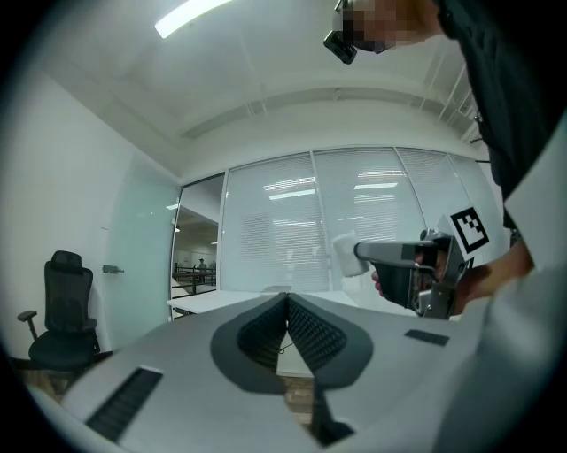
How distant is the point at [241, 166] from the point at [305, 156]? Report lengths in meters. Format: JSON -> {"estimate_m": 0.766}
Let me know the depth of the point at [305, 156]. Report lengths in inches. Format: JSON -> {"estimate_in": 54.4}
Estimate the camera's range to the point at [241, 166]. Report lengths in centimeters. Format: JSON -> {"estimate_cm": 150.6}
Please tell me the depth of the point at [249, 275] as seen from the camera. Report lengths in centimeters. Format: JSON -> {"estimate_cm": 119.2}
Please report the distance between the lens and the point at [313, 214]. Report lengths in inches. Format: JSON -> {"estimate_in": 47.6}
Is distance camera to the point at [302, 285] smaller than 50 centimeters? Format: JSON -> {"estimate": false}
